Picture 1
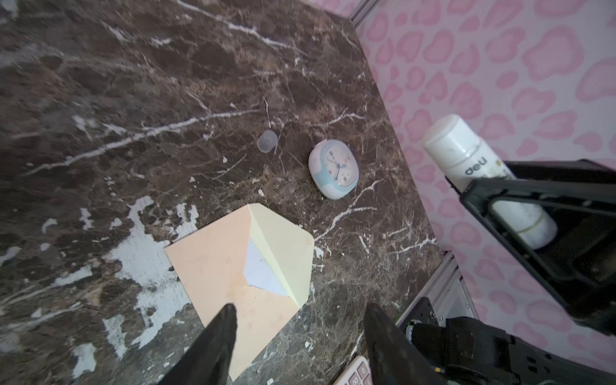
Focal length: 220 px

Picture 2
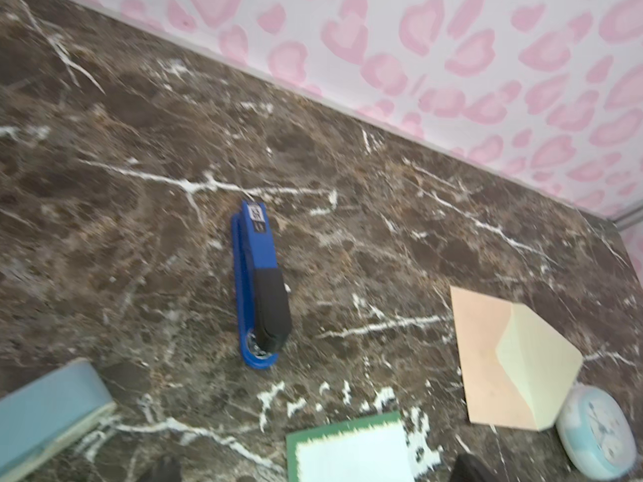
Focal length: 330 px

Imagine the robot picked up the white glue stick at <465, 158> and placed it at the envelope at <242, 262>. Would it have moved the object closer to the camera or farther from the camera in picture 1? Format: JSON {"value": "farther"}
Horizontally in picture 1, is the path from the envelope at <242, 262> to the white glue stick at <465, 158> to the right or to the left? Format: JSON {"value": "right"}
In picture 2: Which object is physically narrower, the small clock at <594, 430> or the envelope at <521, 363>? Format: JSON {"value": "small clock"}
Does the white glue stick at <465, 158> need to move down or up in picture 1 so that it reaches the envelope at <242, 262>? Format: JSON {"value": "down"}
